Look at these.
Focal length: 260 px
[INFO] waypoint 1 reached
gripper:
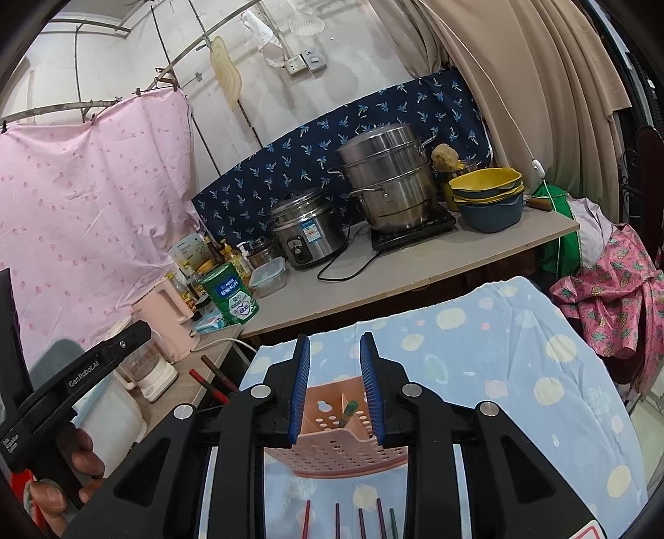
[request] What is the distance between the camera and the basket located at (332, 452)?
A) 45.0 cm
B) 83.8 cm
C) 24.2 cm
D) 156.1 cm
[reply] C) 24.2 cm
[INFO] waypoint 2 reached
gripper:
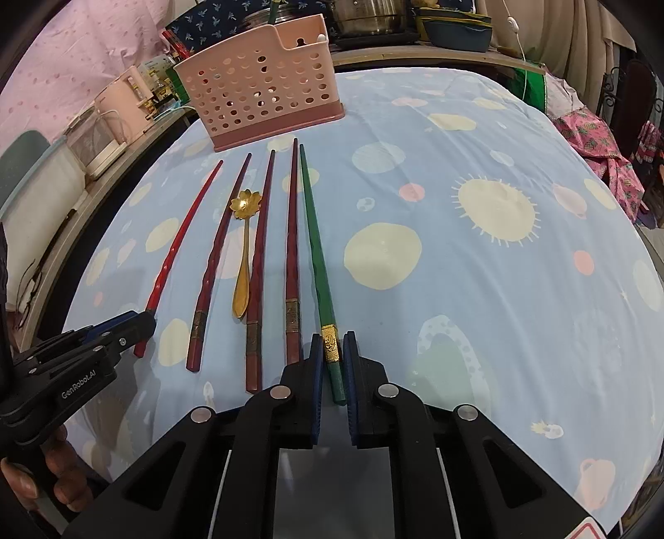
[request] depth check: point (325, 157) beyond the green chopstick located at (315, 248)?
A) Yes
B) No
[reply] A) Yes
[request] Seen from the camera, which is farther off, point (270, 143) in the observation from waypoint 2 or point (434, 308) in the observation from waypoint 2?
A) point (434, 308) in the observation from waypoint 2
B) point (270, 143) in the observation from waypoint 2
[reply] B) point (270, 143) in the observation from waypoint 2
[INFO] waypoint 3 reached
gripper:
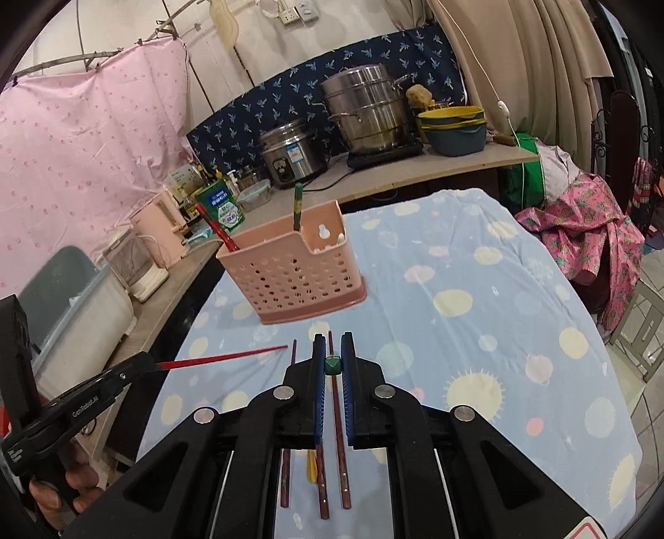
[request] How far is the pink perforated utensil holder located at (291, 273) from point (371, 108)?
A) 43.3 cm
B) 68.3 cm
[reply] B) 68.3 cm
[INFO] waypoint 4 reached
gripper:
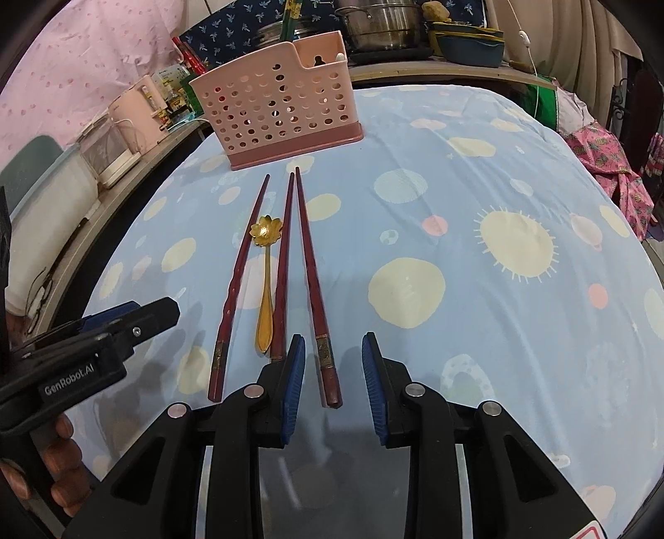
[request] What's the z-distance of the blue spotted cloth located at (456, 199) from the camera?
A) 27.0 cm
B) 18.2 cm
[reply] B) 18.2 cm
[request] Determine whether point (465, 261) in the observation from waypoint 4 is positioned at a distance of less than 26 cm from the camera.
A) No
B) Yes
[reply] B) Yes
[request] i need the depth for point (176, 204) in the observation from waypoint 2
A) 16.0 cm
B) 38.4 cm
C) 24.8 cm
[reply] C) 24.8 cm
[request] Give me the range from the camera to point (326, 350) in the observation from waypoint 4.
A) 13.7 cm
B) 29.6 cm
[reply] A) 13.7 cm
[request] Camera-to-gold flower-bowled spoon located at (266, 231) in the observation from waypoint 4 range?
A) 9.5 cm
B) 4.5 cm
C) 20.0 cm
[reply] C) 20.0 cm
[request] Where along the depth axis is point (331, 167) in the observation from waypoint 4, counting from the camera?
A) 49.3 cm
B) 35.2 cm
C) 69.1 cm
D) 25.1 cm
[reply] D) 25.1 cm
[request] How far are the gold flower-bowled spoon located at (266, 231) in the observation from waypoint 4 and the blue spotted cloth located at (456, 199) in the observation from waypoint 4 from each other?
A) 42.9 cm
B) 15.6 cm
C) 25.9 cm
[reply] B) 15.6 cm
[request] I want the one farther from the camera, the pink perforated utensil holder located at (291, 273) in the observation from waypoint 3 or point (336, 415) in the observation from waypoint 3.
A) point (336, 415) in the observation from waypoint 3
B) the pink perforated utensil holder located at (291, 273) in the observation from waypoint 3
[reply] B) the pink perforated utensil holder located at (291, 273) in the observation from waypoint 3
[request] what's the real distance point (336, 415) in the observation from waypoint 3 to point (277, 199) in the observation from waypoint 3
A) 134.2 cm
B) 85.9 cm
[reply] B) 85.9 cm
